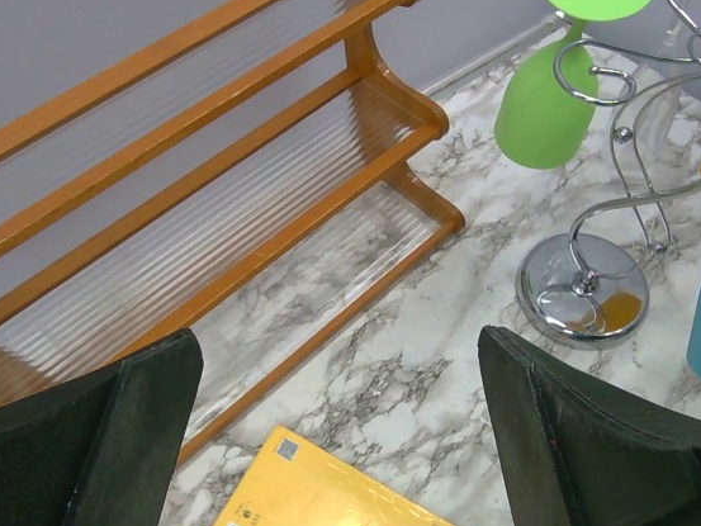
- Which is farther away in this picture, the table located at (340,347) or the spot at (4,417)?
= table located at (340,347)
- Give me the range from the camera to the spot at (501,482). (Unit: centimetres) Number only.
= 48.0
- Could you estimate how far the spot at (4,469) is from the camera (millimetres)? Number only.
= 67
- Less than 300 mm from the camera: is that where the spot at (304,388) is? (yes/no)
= no
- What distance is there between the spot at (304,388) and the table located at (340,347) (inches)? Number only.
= 2.4
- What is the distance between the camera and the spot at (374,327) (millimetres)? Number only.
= 580
